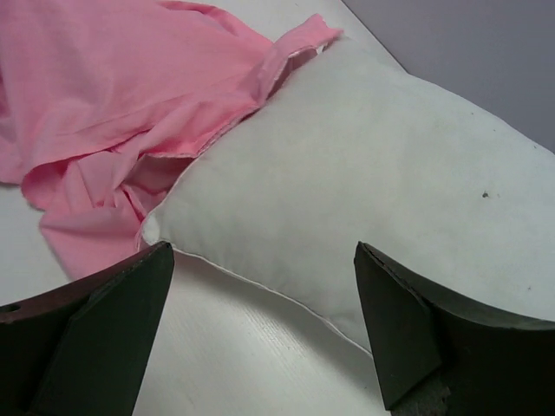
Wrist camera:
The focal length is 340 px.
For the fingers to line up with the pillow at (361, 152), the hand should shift 0.08 meters right.
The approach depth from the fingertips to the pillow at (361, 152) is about 0.15 meters.
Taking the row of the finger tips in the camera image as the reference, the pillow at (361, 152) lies above it.
